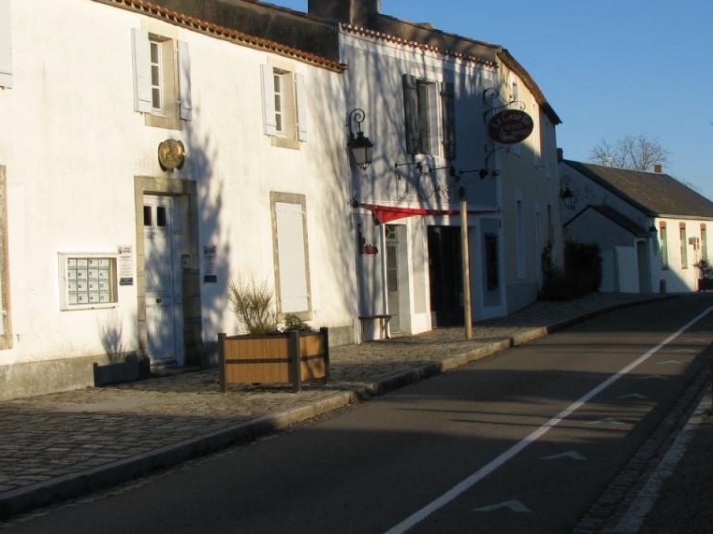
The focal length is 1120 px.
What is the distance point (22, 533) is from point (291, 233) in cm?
1312

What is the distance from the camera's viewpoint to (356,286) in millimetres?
22625

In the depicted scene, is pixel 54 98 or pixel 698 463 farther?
pixel 54 98

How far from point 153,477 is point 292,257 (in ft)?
36.2

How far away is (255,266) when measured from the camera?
19359 millimetres

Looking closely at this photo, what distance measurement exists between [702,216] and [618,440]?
54.2m

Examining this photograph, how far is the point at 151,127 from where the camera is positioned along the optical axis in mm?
16784

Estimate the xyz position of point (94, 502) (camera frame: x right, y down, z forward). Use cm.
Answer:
(-201, 181, 869)

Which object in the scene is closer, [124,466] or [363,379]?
[124,466]

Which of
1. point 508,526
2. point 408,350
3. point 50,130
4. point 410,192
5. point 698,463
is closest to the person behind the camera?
point 508,526

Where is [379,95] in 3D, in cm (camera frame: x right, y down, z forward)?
(49, -367, 2389)

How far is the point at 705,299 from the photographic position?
1566 inches

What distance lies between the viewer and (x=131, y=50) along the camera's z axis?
16.4 meters

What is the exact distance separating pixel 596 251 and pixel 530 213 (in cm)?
873

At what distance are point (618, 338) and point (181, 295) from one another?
914 centimetres

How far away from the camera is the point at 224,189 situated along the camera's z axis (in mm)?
18541

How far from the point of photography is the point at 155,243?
1704 cm

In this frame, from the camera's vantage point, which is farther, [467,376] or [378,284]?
[378,284]

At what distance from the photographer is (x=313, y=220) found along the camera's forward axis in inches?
837

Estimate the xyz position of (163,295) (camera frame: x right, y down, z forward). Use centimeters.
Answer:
(-297, 44, 1721)

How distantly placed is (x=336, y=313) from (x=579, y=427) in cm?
1103

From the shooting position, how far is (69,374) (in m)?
14.9

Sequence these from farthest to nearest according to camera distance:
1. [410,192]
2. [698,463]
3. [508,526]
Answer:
[410,192] → [698,463] → [508,526]
